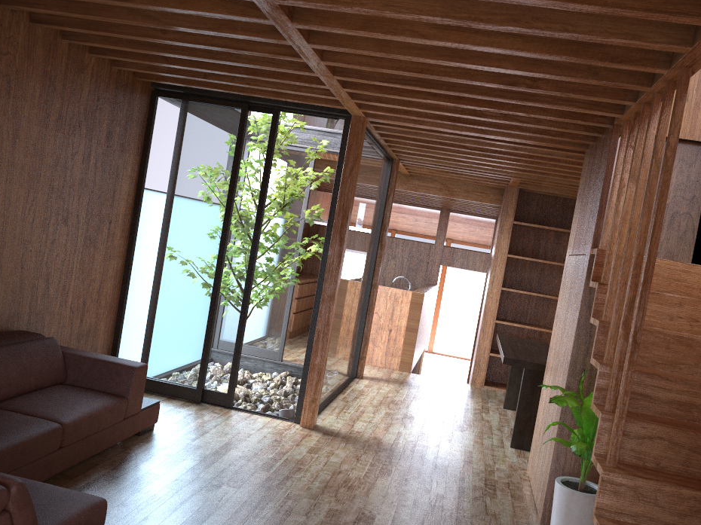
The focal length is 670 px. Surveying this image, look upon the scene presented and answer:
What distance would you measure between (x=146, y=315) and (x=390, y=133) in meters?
2.36

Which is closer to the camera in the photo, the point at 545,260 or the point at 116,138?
the point at 116,138

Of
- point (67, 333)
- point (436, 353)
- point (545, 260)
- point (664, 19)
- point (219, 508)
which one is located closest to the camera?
point (664, 19)

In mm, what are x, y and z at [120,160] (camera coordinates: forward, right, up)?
(4868, -1645, 735)

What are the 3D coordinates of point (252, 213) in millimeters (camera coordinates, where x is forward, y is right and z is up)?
(5039, -729, 366)

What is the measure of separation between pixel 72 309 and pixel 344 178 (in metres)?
2.07

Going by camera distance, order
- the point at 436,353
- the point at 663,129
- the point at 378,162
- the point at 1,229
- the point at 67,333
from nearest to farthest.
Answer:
the point at 663,129, the point at 1,229, the point at 67,333, the point at 378,162, the point at 436,353

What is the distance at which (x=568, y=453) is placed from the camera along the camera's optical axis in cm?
372

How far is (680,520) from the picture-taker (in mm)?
2477

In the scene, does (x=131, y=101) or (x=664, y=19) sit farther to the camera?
(x=131, y=101)

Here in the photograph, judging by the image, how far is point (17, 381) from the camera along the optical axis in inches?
140

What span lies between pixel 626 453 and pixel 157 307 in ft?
11.8

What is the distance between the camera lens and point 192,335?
5.08 m

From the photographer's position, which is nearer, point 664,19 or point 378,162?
point 664,19

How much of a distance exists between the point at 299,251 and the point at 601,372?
11.3ft

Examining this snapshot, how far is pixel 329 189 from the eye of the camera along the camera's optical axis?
1029 cm

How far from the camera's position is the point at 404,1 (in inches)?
99.7

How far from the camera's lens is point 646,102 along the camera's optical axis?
10.2 ft

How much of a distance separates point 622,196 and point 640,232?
2.11ft

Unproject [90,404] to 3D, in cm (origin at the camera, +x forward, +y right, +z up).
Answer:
(362, -139, -76)

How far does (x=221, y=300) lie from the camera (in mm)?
5088

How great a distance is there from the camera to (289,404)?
19.3ft

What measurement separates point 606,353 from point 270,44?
226cm
